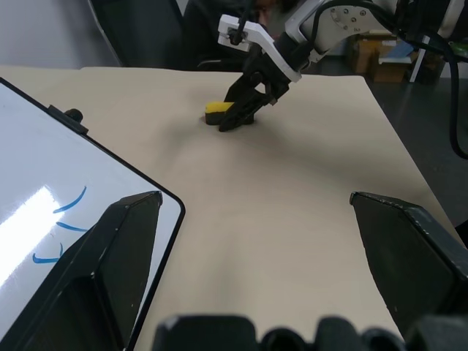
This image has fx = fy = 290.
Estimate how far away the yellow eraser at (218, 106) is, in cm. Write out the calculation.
True size ≈ 4.2 cm
Opposite edges: (206, 108), (231, 105)
Size in the image = √((231 - 206)² + (108 - 105)²) = 25 px
Depth = focal length · true size / size in the image = 290 · 4.2 / 25 = 48.7 cm
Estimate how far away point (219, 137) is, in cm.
44.1
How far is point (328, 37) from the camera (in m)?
0.348
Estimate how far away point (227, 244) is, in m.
0.281
